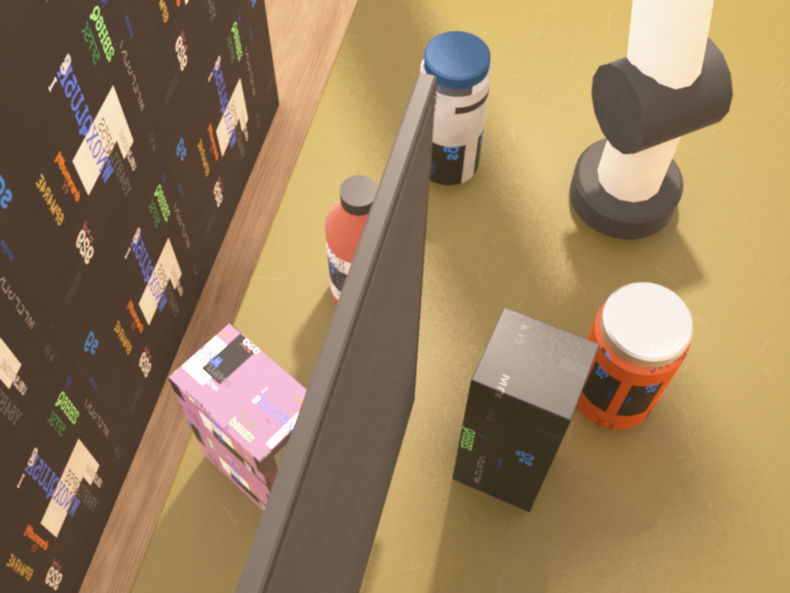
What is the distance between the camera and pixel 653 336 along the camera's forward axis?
2.258 ft

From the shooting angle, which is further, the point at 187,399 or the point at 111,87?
the point at 111,87

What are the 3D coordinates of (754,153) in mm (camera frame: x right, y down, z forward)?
(362, -144, 943)

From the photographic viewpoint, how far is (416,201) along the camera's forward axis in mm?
423

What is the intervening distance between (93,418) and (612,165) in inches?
37.58

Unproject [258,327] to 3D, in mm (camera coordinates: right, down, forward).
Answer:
(-123, 28, 839)

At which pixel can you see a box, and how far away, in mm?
[521,407], 603 mm

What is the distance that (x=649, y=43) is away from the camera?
72.5cm

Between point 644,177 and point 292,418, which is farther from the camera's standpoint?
point 644,177

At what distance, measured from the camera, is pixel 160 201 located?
5.008 ft

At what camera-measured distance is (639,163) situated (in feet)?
2.694

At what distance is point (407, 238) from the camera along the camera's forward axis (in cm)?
42.6

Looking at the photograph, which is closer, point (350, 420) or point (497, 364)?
point (350, 420)

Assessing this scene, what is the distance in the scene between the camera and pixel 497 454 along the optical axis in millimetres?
684

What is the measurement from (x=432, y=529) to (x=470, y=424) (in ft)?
0.439

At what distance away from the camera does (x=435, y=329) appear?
0.840m

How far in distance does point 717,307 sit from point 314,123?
0.434 meters

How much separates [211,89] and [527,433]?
3.880 ft
